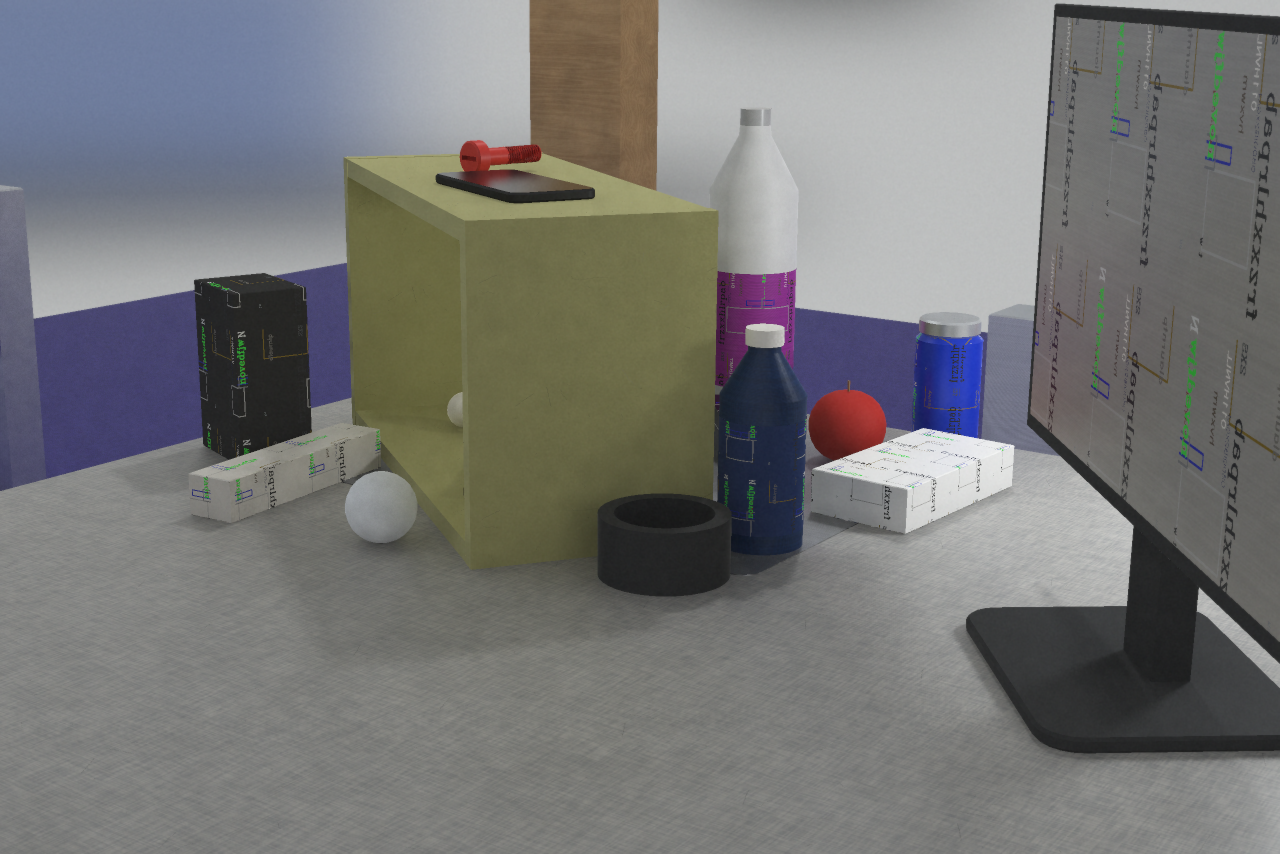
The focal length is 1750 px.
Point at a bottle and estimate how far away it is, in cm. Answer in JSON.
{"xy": [763, 447], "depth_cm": 133.7}
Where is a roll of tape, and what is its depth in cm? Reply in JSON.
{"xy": [664, 549], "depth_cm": 125.8}
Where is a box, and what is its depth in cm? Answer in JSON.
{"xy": [911, 480], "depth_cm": 142.8}
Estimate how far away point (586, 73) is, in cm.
324.7
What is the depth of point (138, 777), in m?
0.978
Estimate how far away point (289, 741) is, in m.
1.025
